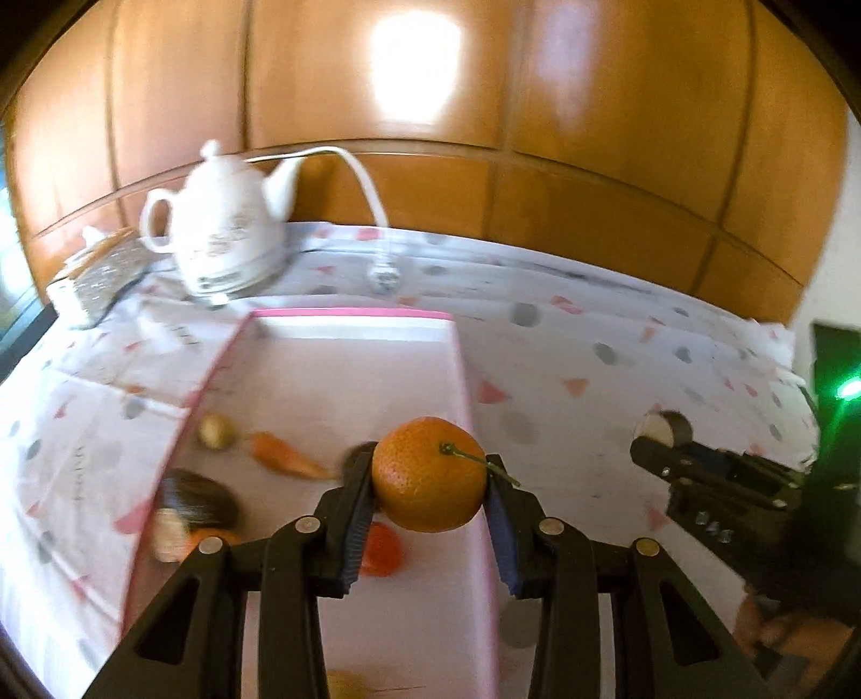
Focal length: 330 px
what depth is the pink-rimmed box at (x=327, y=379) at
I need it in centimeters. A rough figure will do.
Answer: approx. 25 centimeters
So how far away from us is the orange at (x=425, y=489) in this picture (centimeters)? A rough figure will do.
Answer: approx. 9 centimeters
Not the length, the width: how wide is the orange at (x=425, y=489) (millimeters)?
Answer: approx. 36 millimeters
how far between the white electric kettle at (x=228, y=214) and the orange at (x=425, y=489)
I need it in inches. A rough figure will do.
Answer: approx. 14 inches
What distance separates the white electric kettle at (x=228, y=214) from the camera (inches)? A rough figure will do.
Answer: approx. 11 inches
